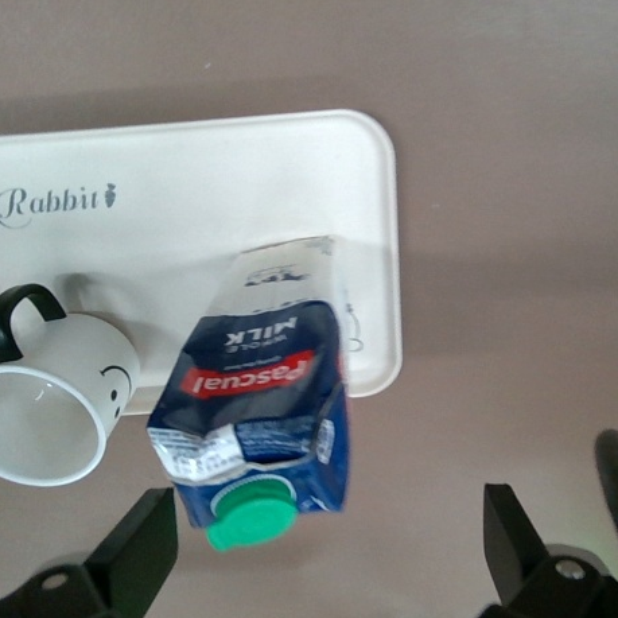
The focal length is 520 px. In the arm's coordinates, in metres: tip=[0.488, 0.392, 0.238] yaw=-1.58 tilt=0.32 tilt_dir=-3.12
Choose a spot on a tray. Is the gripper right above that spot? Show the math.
Tray: pixel (128, 220)
Spot straight below the gripper: (334, 400)
Offset right in the picture ≈ -0.147 m
Offset up in the picture ≈ 0.025 m
Picture right, in the arm's axes = (cos(yaw), sin(yaw)) = (cos(-1.58), sin(-1.58)) = (-0.009, -1.000)
Picture up, in the arm's axes = (-sin(yaw), cos(yaw)) = (1.000, -0.009)
Move = offset right · picture right + offset up · picture up = -0.147 · (-0.009, -1.000) + 0.025 · (1.000, -0.009) = (0.026, 0.147) m
Target = tip + move = (0.488, 0.392) + (0.026, 0.147) = (0.514, 0.539) m
Length of the move = √(0.026² + 0.147²) = 0.149 m
Lined up (within 0.02 m)? 0.149 ≥ 0.02, so no
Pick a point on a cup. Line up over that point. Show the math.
Cup: pixel (32, 416)
Spot straight below the gripper: (334, 400)
Offset right in the picture ≈ -0.221 m
Offset up in the picture ≈ -0.103 m
Picture right, in the arm's axes = (cos(yaw), sin(yaw)) = (cos(-1.58), sin(-1.58)) = (-0.009, -1.000)
Picture up, in the arm's axes = (-sin(yaw), cos(yaw)) = (1.000, -0.009)
Move = offset right · picture right + offset up · picture up = -0.221 · (-0.009, -1.000) + (-0.103) · (1.000, -0.009) = (-0.101, 0.222) m
Target = tip + move = (0.488, 0.392) + (-0.101, 0.222) = (0.387, 0.614) m
Length of the move = √((-0.101)² + 0.222²) = 0.244 m
Already lined up (within 0.02 m)? 0.244 ≥ 0.02, so no
